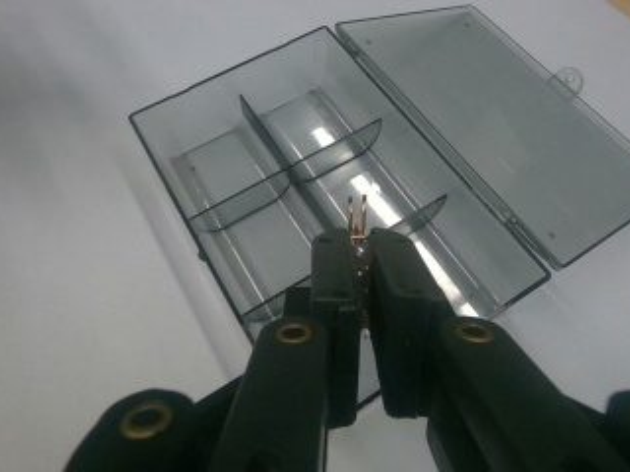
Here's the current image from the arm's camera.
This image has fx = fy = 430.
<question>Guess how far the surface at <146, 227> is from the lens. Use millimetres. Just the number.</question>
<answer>245</answer>
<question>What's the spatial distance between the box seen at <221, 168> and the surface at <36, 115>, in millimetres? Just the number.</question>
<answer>136</answer>
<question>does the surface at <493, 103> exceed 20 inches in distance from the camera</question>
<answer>no</answer>
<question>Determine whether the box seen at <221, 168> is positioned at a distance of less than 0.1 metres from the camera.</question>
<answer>no</answer>
